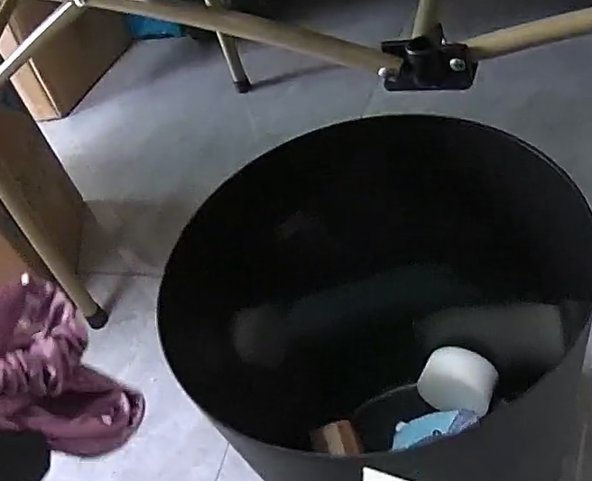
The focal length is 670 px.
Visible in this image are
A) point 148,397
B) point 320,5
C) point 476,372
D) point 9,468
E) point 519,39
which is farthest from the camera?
point 320,5

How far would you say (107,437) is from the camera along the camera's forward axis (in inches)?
9.47

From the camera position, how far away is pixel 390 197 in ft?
1.42

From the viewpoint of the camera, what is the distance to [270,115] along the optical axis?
935 mm

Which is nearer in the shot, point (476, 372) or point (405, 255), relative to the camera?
point (405, 255)

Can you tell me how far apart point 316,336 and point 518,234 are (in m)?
0.17

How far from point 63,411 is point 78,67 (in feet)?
3.33

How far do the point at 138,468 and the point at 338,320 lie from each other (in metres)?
0.26

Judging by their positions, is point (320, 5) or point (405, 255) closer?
point (405, 255)

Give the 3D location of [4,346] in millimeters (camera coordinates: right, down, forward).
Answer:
(-104, 31, 221)

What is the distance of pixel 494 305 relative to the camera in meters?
0.47

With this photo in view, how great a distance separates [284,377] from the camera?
471 millimetres

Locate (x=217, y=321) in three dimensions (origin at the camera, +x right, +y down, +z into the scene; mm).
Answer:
(-46, 46, 390)

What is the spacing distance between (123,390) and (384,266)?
263 mm

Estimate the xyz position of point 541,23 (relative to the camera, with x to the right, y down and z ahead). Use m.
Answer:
(0.120, -0.119, 0.323)

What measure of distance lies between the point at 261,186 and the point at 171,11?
122mm

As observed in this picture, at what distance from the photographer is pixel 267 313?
440 mm

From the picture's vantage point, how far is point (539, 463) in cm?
30.9

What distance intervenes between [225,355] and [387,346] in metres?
0.19

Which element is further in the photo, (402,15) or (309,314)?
(402,15)

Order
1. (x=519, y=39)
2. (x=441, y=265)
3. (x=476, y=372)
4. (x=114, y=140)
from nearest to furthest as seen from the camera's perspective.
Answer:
(x=519, y=39) → (x=441, y=265) → (x=476, y=372) → (x=114, y=140)

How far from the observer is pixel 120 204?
89.6 centimetres

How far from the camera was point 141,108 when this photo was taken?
3.473ft
